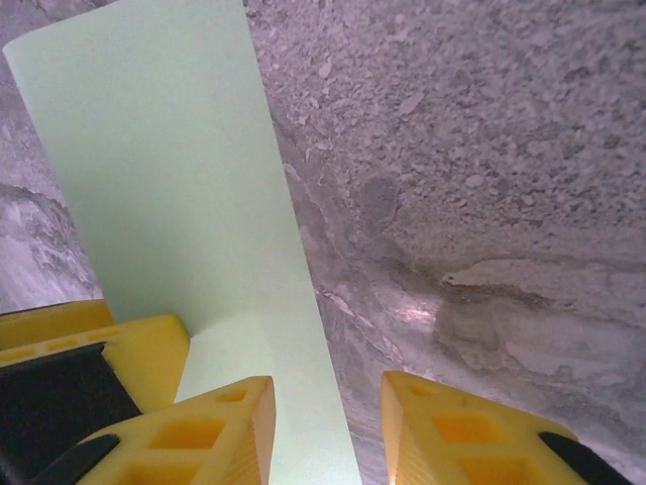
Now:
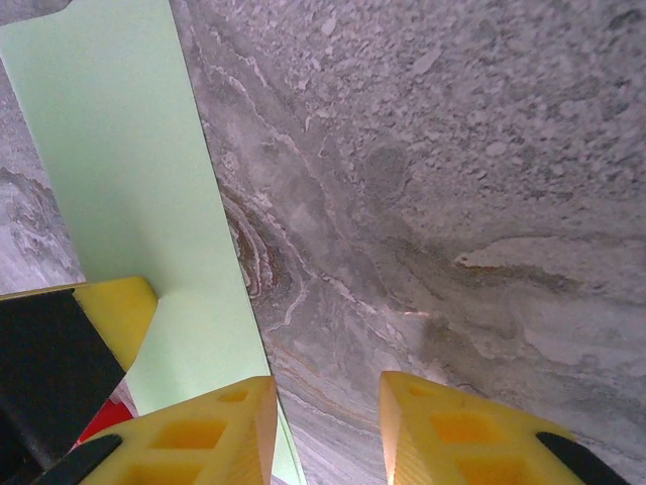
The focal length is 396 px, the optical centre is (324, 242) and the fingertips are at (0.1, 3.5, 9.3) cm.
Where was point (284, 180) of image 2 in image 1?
[287, 204]
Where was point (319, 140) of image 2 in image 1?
[318, 170]
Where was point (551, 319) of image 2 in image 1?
[529, 333]
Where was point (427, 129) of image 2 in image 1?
[414, 162]
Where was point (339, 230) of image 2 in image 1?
[338, 251]
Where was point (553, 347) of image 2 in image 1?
[532, 358]
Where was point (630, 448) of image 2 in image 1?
[605, 451]
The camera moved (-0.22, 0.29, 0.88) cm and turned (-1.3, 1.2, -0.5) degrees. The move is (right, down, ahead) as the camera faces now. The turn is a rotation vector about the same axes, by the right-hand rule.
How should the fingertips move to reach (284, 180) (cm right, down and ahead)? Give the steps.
In image 1: (287, 204)
Lens distortion: small
With the camera's turn undone = (287, 204) rotated by (1.3, -1.2, 0.5) degrees = (279, 194)
Shift in y = 194 - 180 = 14 px
Pixels from centre = 194 - 242 = -48 px
Depth = (focal length * move down - pixels from centre * move ahead) / shift = (396 * 0.29 - (-48) * 0.88) / 14 = (114.84 - (-42.24)) / 14 = 157.08 / 14 = 11.2 cm
Right of the camera = (x - centre x) * depth / focal length = (284 - 324) * 11.2 / 396 = -1.1 cm
Down from the camera = (y - centre y) * depth / focal length = (180 - 242) * 11.2 / 396 = -1.8 cm
From the fingertips = (right, down, depth) - fingertips = (-1.1, -1.8, 11.2) - (0.1, 3.5, 9.3) = (-1.2, -5.3, 1.9) cm
Would closing now pinch that exact spot? no
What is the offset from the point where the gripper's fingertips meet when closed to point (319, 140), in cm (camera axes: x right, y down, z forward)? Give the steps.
In image 1: (318, 170)
Lens distortion: small
With the camera's turn undone = (318, 170) rotated by (1.3, -1.2, 0.5) degrees = (310, 161)
Shift in y = 161 - 140 = 21 px
Pixels from centre = 161 - 242 = -81 px
Depth = (focal length * move down - pixels from centre * move ahead) / shift = (396 * 0.29 - (-81) * 0.88) / 21 = (114.84 - (-71.28)) / 21 = 186.12 / 21 = 8.9 cm
Right of the camera = (x - centre x) * depth / focal length = (319 - 324) * 8.9 / 396 = -0.1 cm
Down from the camera = (y - centre y) * depth / focal length = (140 - 242) * 8.9 / 396 = -2.3 cm
From the fingertips = (right, down, depth) - fingertips = (-0.1, -2.3, 8.9) - (0.1, 3.5, 9.3) = (-0.2, -5.8, -0.4) cm
Would closing now pinch that exact spot? no
